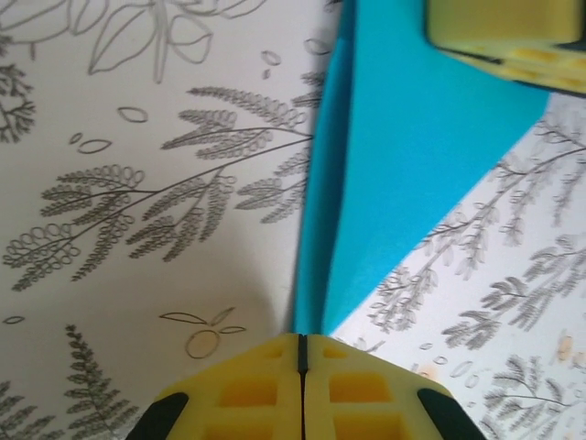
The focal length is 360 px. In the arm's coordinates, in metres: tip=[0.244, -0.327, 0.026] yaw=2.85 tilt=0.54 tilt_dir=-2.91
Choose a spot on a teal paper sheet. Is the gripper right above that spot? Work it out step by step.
Teal paper sheet: pixel (428, 121)
Where the gripper would land: (285, 333)
Offset right in the picture: about 0.049 m
Offset up in the picture: about 0.061 m
Picture right, in the arm's axes = (cos(yaw), sin(yaw)) = (cos(2.85), sin(2.85)) = (-0.958, 0.287)
Picture up, in the arm's axes = (-sin(yaw), cos(yaw)) = (-0.287, -0.958)
Move = offset right * picture right + offset up * picture up = 0.049 * (-0.958, 0.287) + 0.061 * (-0.287, -0.958) = (-0.064, -0.044) m
Goal = tip + move = (0.244, -0.327) + (-0.064, -0.044) = (0.180, -0.371) m
Length of the move = sqrt((-0.064)^2 + (-0.044)^2) = 0.078 m
Lined up (within 0.02 m)? 0.078 >= 0.02, so no
